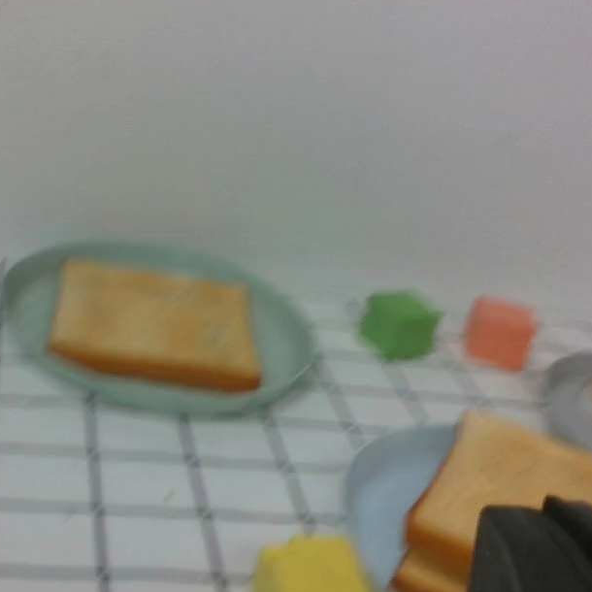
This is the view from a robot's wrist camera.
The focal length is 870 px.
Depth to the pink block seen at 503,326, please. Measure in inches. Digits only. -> 23
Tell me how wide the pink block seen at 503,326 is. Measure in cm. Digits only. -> 4
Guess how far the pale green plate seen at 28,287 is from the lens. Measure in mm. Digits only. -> 534
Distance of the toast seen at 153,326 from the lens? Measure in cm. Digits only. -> 49
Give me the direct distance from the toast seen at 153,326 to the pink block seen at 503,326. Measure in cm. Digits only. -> 24
